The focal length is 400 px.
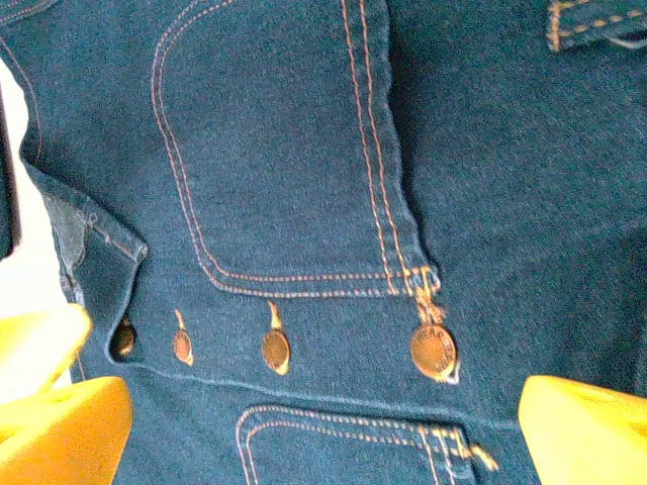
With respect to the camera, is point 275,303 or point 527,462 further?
point 275,303

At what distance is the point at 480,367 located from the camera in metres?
0.12

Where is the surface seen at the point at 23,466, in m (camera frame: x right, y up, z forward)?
(-0.047, -0.035, 0.062)

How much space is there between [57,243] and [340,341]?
0.28 meters

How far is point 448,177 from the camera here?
0.400ft

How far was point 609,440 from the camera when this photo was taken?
6.7 cm

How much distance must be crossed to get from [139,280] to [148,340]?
0.04 m

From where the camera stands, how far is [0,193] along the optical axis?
1.183ft

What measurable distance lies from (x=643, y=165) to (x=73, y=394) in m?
0.14

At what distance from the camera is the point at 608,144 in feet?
0.32

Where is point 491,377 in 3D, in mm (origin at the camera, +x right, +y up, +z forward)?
(52, -40, 121)

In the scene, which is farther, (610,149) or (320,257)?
(320,257)

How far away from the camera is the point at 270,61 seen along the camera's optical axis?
0.15 m

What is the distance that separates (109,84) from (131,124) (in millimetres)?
35

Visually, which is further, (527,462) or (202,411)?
(202,411)

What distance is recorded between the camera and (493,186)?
0.12m

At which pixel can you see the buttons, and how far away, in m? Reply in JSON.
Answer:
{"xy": [433, 352], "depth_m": 0.131}

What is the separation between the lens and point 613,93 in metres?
0.09
